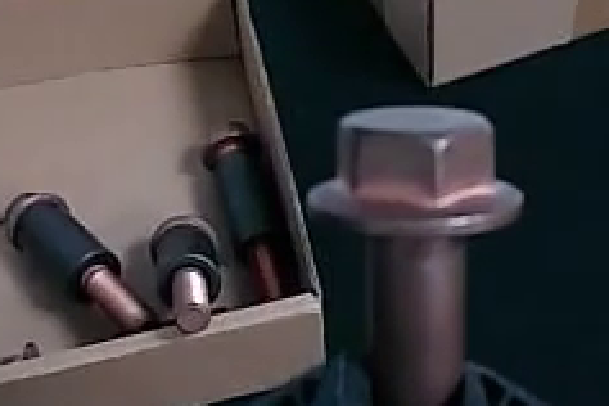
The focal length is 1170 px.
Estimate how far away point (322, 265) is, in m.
0.350
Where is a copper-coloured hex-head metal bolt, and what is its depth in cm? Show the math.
Position in the image: (70, 258)
Edges: (57, 285), (102, 242)
Size in pixels = √((102 − 57)² + (285 − 242)²) = 62 px
Physical size ≈ 1.7 cm
Depth = focal length × physical size ÷ size in pixels = 1170 × 1.7 ÷ 62 = 32.1 cm
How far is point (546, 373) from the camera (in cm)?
33.8
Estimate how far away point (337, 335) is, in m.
0.338
